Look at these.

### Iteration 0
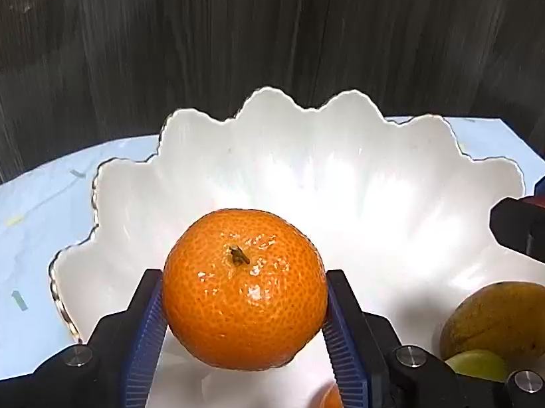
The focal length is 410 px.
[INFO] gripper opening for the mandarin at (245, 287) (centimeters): 4.2

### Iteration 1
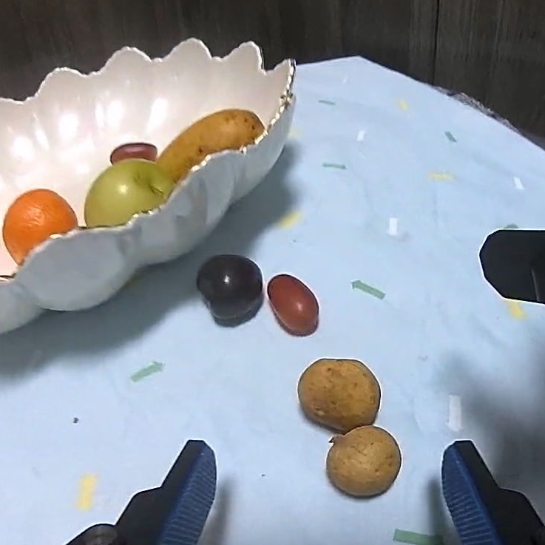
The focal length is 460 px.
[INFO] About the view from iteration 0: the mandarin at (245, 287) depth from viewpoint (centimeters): 9.2
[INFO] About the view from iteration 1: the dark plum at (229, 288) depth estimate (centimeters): 18.1
